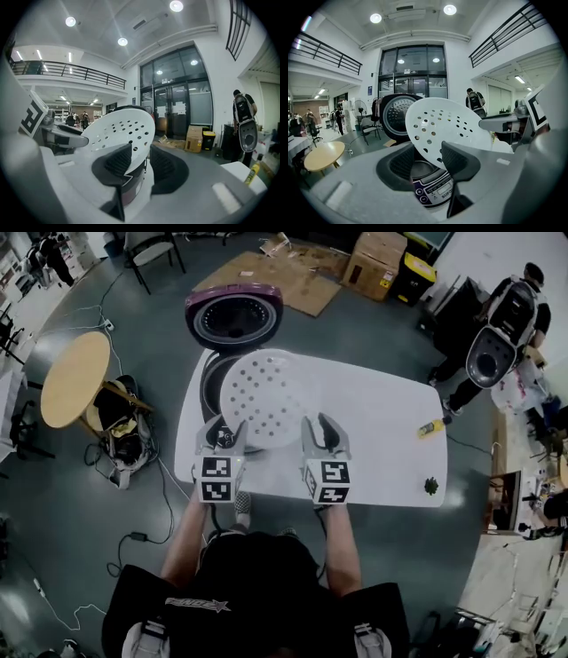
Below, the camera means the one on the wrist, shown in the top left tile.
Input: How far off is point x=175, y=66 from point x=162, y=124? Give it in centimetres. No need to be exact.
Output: It's about 286 cm.
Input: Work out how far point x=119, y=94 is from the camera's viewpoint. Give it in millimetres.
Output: It's about 3922 mm away.
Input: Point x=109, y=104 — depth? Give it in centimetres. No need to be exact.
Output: I'd say 641 cm.
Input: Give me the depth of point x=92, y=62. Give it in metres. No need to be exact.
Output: Close to 2.72 m.
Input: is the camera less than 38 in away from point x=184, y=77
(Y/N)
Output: N.
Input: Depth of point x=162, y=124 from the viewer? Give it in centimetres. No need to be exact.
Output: Close to 301 cm.
